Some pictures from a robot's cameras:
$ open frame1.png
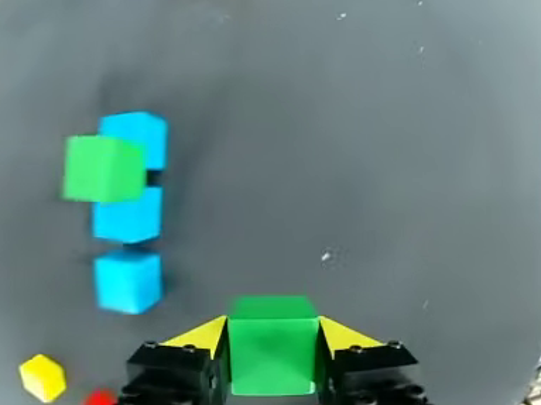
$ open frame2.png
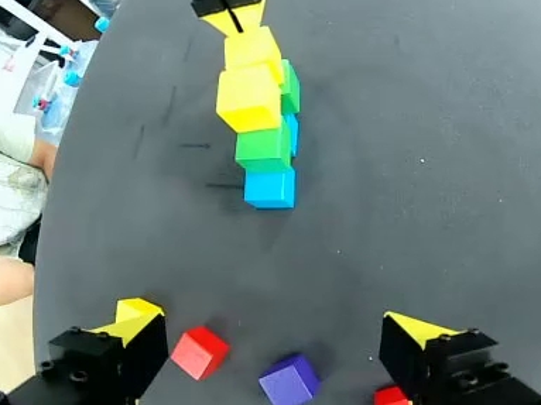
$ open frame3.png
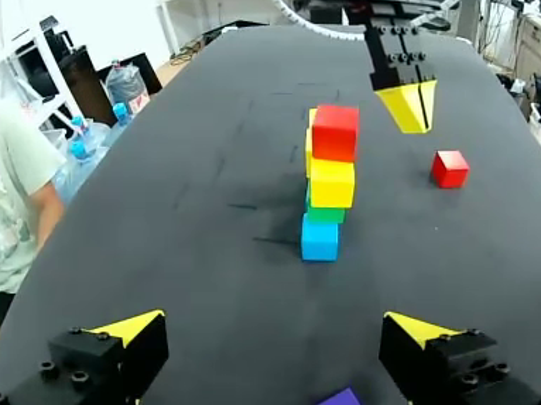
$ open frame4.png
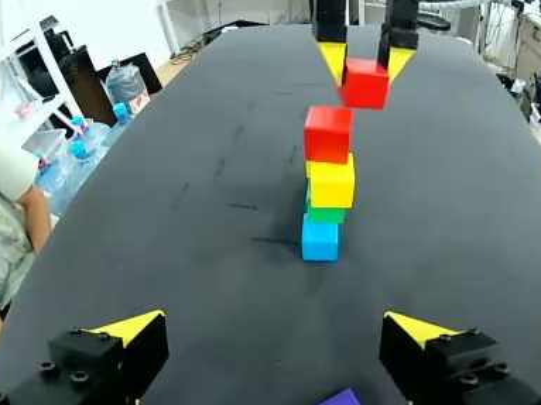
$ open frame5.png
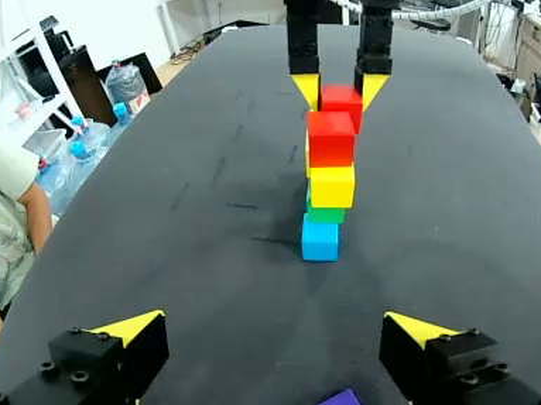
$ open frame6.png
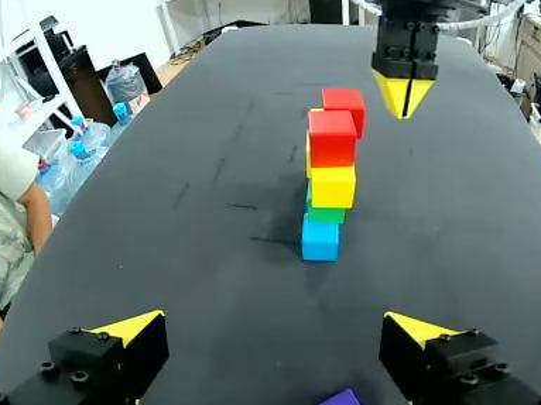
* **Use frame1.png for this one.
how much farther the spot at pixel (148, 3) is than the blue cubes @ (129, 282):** 2.6 cm
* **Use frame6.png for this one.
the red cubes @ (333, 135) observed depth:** 19.0 cm
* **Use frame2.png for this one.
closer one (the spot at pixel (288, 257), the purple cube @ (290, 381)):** The purple cube @ (290, 381)
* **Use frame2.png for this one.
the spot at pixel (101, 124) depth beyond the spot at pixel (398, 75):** 10.5 cm
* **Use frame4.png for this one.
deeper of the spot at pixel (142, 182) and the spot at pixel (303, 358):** The spot at pixel (142, 182)
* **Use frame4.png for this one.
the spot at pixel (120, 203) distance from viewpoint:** 34.1 cm
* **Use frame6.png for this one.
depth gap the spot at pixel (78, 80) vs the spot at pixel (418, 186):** 110.8 cm
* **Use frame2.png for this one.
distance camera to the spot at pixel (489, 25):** 20.3 cm
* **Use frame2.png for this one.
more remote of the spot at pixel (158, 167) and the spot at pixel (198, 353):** The spot at pixel (158, 167)
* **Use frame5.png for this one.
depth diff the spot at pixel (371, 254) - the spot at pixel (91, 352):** 19.4 cm
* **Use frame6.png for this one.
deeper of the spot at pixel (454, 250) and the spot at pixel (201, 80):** The spot at pixel (201, 80)
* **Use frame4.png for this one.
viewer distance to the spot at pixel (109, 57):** 202.1 cm
